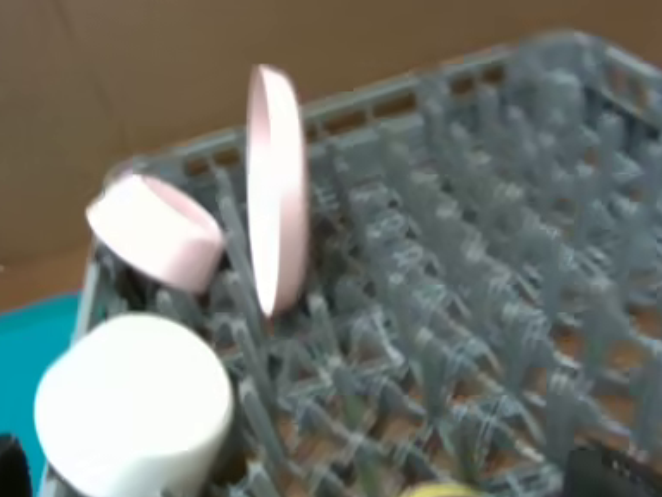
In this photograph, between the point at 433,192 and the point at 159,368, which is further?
the point at 433,192

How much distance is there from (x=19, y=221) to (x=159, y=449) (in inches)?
17.42

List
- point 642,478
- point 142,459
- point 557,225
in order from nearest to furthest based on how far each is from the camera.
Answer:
1. point 642,478
2. point 142,459
3. point 557,225

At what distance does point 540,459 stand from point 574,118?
36.1cm

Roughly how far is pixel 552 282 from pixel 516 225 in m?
0.073

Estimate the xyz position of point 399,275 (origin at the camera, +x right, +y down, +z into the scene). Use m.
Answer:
(0.056, 0.023, 0.474)

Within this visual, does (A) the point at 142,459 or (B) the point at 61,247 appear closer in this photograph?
(A) the point at 142,459

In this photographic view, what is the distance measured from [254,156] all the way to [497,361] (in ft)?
0.868

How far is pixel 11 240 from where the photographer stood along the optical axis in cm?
63.4

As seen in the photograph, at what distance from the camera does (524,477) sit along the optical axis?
326mm

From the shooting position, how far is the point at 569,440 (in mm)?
313

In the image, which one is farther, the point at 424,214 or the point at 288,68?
the point at 288,68

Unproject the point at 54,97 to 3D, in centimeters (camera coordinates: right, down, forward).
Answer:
(-27.6, -15.0, 54.1)

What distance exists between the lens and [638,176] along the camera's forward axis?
1.587 feet

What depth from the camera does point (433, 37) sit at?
56.7 centimetres

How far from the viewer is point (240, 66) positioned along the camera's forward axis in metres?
0.554

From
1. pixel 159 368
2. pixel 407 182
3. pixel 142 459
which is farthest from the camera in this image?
pixel 407 182

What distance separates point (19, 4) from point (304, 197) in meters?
0.350

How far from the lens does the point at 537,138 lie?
561 millimetres

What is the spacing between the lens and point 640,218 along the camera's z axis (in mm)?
449

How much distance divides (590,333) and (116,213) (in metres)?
0.350

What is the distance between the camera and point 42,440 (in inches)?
11.55

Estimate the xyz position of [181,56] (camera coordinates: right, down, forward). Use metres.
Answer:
(-0.145, -0.187, 0.539)
